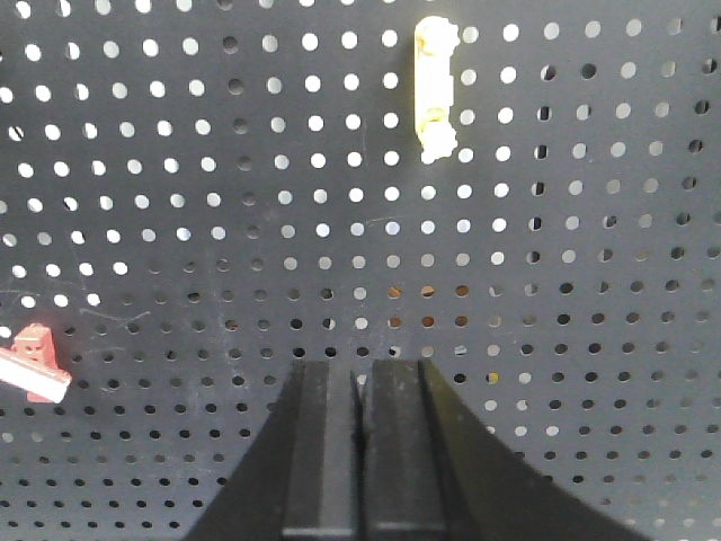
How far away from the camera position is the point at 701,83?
0.750 feet

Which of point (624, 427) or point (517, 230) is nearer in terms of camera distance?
point (517, 230)

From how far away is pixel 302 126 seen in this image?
0.241m

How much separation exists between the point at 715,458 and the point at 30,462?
37.2 cm

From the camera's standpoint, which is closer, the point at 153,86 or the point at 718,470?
the point at 153,86

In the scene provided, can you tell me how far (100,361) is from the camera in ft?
0.938

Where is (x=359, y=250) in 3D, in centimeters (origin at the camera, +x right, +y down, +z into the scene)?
(0.0, -0.1, 26.0)

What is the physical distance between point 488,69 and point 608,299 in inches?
4.80

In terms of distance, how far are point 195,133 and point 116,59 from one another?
4.2cm

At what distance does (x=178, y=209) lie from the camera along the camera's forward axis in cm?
25.5

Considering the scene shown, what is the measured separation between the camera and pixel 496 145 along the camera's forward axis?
0.240 metres

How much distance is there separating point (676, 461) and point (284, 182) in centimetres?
25.2

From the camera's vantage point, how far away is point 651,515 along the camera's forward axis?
0.314 meters

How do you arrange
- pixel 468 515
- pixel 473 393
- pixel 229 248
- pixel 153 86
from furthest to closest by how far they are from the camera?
pixel 473 393, pixel 229 248, pixel 153 86, pixel 468 515

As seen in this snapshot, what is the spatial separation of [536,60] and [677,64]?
0.056 metres

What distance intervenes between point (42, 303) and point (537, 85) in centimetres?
25.1

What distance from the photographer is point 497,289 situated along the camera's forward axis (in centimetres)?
26.4

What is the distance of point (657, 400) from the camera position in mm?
284

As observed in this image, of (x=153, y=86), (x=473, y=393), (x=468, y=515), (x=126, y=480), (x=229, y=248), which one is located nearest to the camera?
(x=468, y=515)

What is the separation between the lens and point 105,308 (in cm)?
27.5

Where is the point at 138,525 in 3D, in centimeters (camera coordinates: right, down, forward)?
(-13.0, 16.0, 32.8)

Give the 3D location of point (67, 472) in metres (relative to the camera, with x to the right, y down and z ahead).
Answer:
(-0.164, 0.123, 0.314)

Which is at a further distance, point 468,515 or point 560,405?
point 560,405
